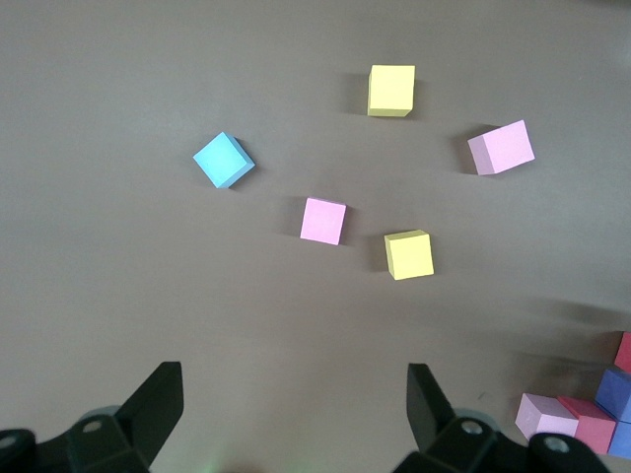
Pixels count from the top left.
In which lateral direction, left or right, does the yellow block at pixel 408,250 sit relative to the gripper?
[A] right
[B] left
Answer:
A
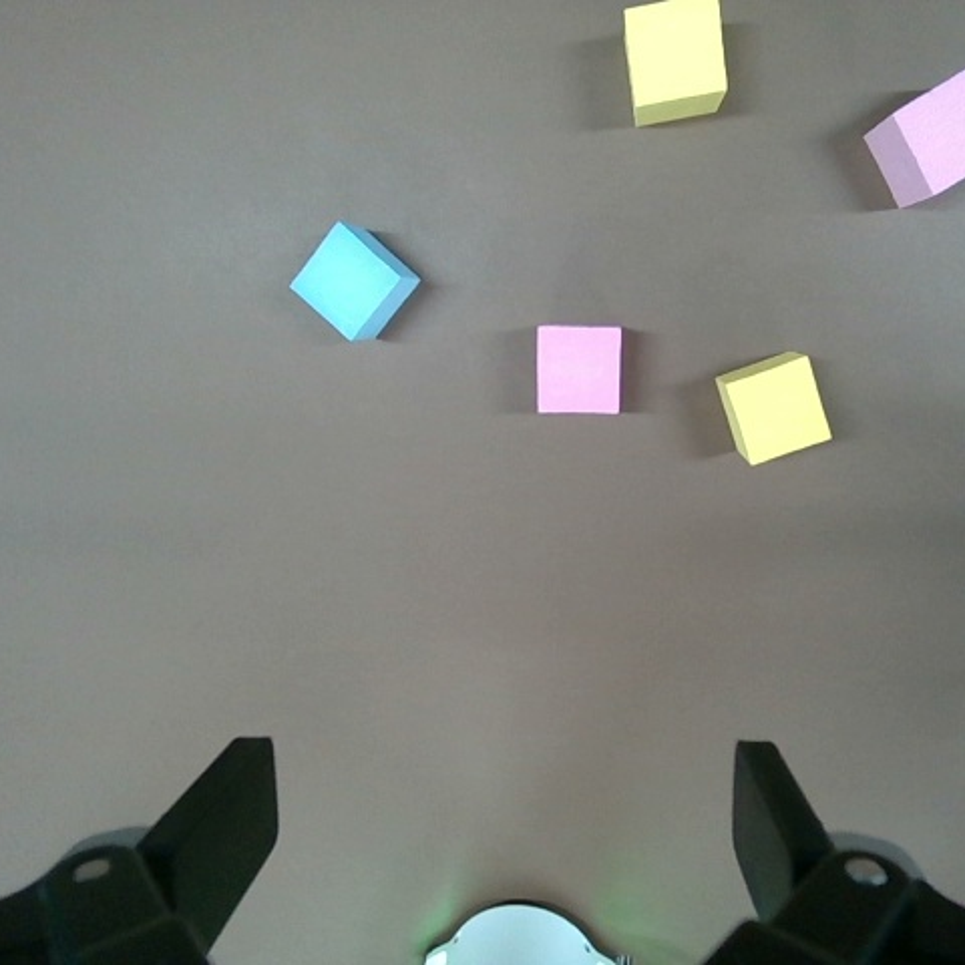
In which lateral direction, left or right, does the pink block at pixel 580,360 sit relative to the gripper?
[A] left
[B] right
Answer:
B
